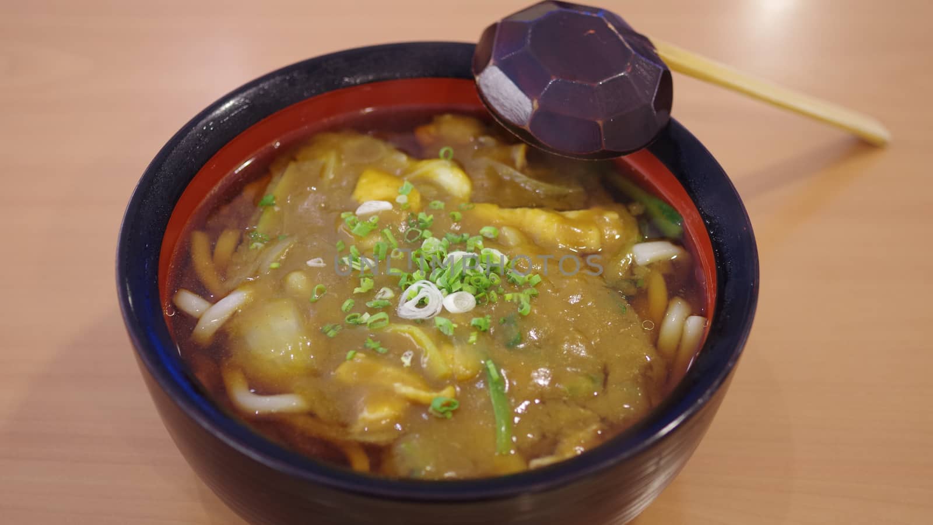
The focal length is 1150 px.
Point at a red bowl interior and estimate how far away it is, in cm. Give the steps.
Location: (386, 101)
Edges: (226, 145), (681, 186)
Size in pixels = sqrt((681 - 226)**2 + (186 - 145)**2) = 457 px
True size ~ 15.7 cm
Depth = focal length * true size / size in pixels = 1150 * 15.7 / 457 = 39.5 cm
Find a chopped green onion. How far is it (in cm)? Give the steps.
Location: (499, 408)
Edges: (491, 359), (507, 453)
Size in pixels = sqrt((507 - 491)**2 + (453 - 359)**2) = 95 px
True size ~ 2.7 cm
Depth = focal length * true size / size in pixels = 1150 * 2.7 / 95 = 32.7 cm
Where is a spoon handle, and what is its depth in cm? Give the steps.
Location: (772, 92)
Edges: (651, 40), (890, 137)
Size in pixels = sqrt((890 - 651)**2 + (137 - 40)**2) = 258 px
True size ~ 10.0 cm
Depth = focal length * true size / size in pixels = 1150 * 10.0 / 258 = 44.6 cm
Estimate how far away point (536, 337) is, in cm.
34.0
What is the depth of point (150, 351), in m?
0.301
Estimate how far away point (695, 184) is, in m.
0.362
